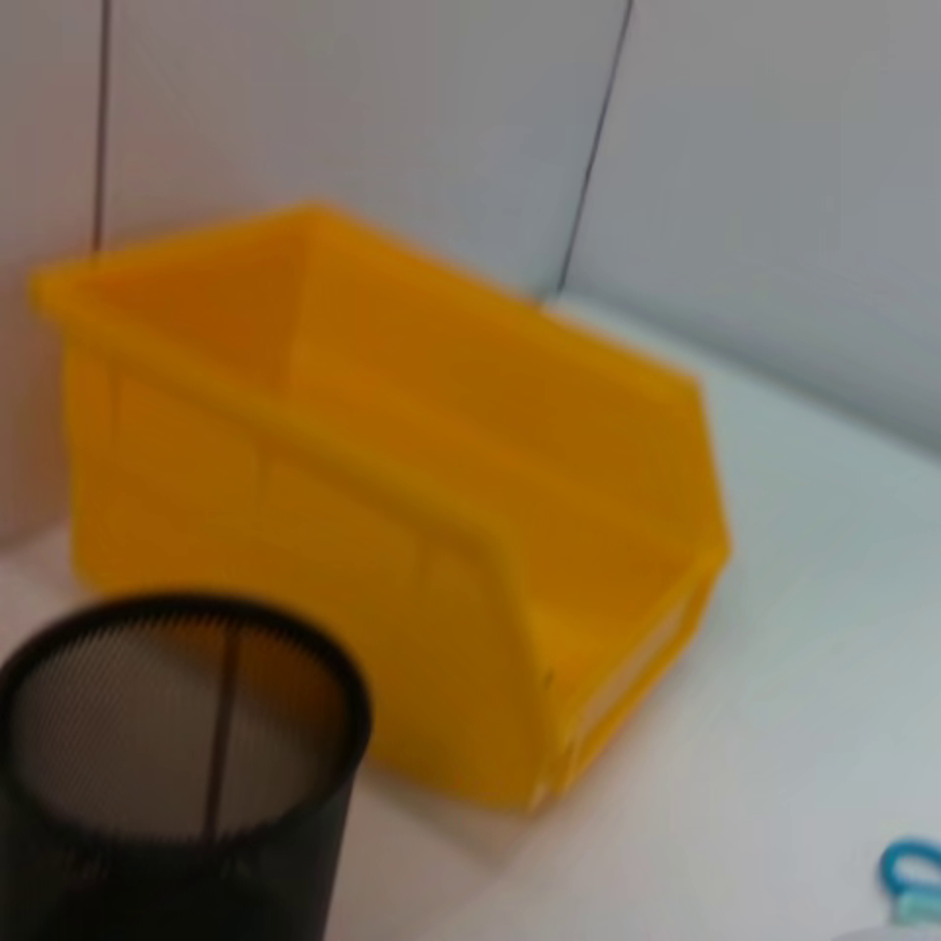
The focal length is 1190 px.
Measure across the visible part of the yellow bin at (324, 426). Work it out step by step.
True span: about 23.2 cm
Opposite edges: (66, 353), (685, 640)
Span in the image = sqrt((685 - 66)^2 + (640 - 353)^2) = 682 px
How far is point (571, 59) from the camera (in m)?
0.688
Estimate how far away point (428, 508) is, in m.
0.339
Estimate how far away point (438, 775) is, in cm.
38.1
